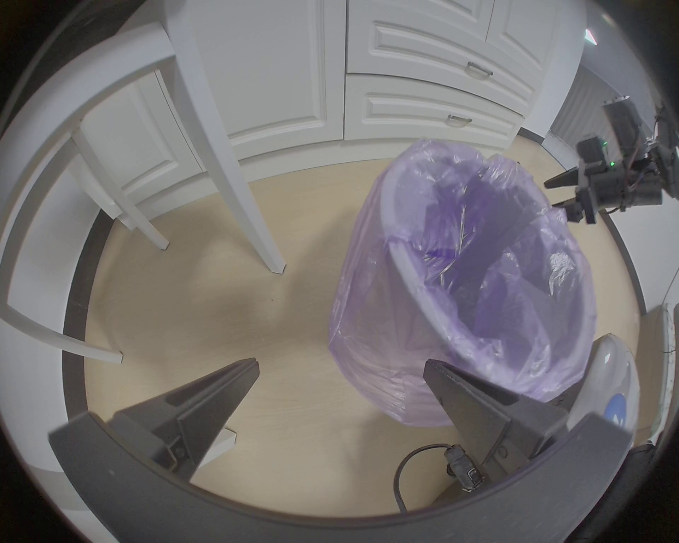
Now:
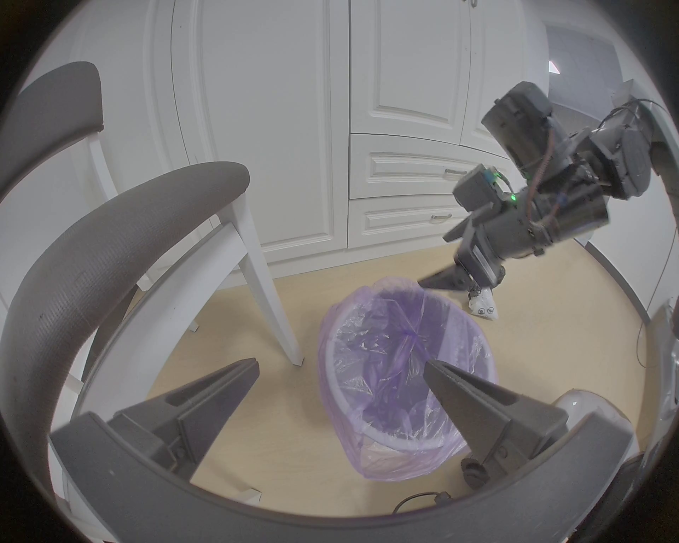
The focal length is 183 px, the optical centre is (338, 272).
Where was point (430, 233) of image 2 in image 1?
[445, 137]
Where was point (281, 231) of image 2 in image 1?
[258, 115]
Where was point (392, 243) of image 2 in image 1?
[399, 140]
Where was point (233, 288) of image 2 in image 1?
[208, 197]
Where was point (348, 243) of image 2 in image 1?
[345, 133]
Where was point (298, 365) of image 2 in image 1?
[278, 273]
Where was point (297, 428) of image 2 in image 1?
[276, 352]
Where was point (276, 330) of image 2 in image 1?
[235, 209]
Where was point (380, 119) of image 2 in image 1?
out of view
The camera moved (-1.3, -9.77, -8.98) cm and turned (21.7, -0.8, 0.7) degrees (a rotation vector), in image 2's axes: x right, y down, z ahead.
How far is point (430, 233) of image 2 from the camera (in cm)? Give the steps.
Match in image 1: (445, 137)
Lens distortion: too large to triangulate
Depth ≈ 71.0 cm
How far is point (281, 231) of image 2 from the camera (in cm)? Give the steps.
Match in image 1: (258, 115)
Lens distortion: too large to triangulate
Depth ≈ 52.9 cm
